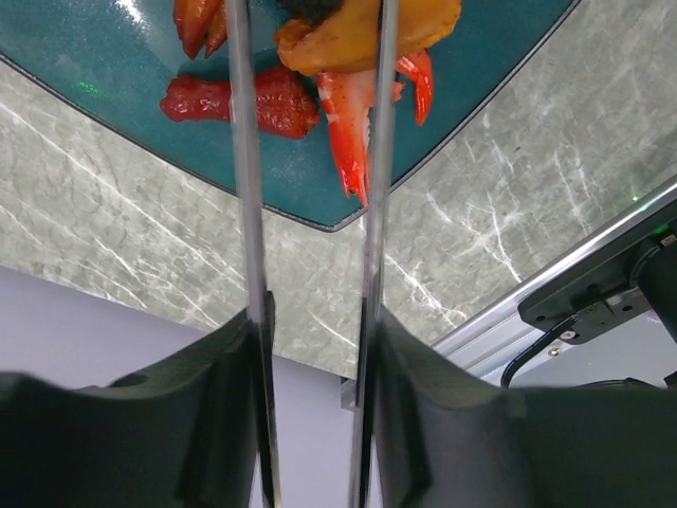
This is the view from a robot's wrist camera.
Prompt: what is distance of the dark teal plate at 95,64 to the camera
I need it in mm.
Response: 163 mm or so.

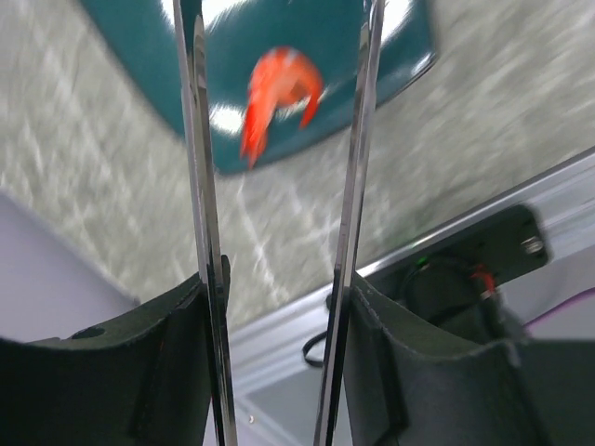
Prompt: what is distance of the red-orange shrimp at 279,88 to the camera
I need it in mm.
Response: 235 mm or so.

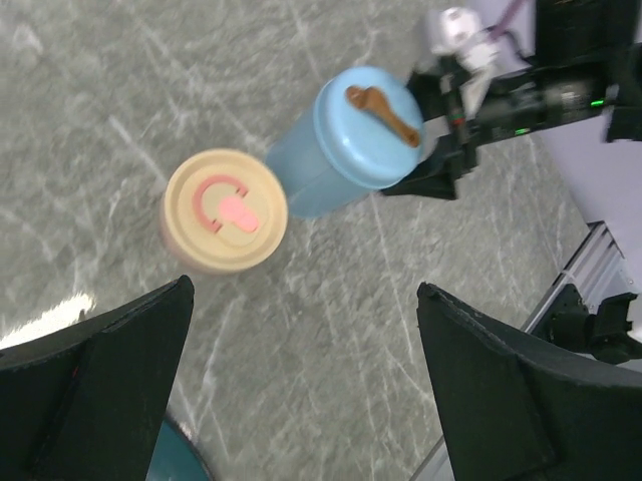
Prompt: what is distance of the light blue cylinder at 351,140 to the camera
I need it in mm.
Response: 321 mm or so.

